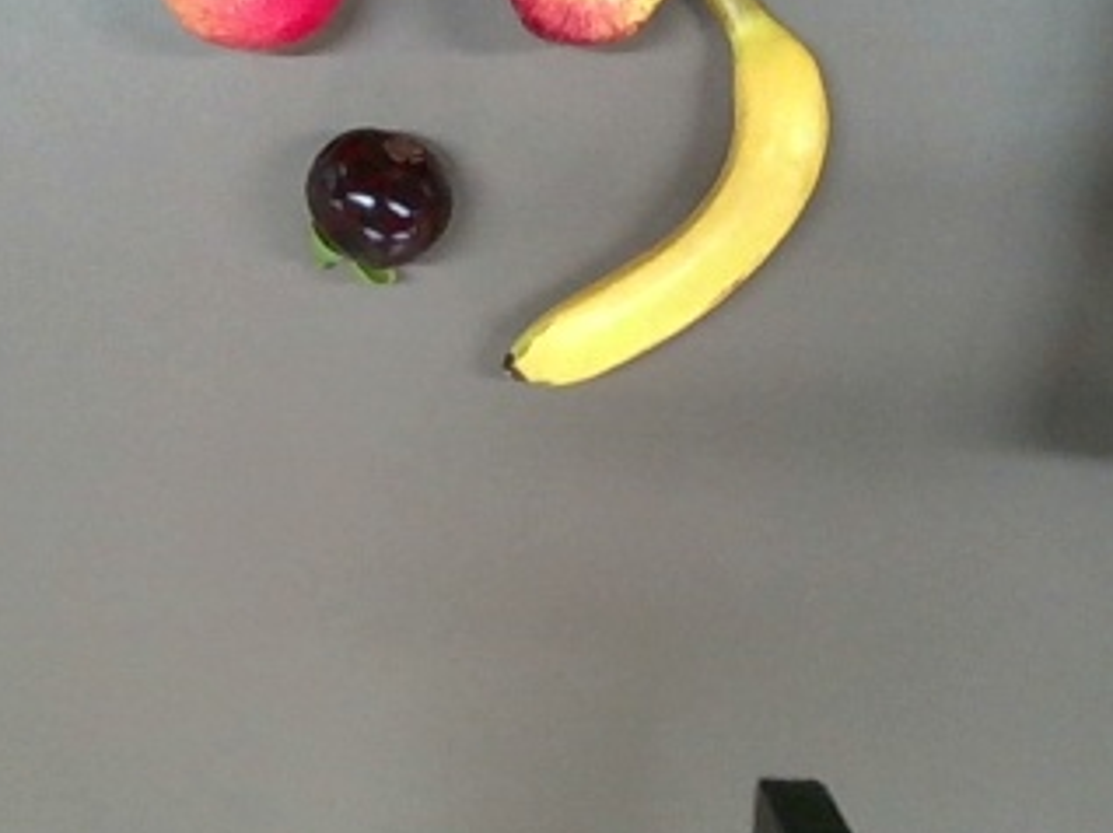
Question: Does the small dark fruit at (383,197) measure more than 0.03 m in width? Answer yes or no.
Answer: yes

Question: Which side of the image would the yellow banana move toward on its way to the small dark fruit at (383,197), the left or the right?
Answer: left

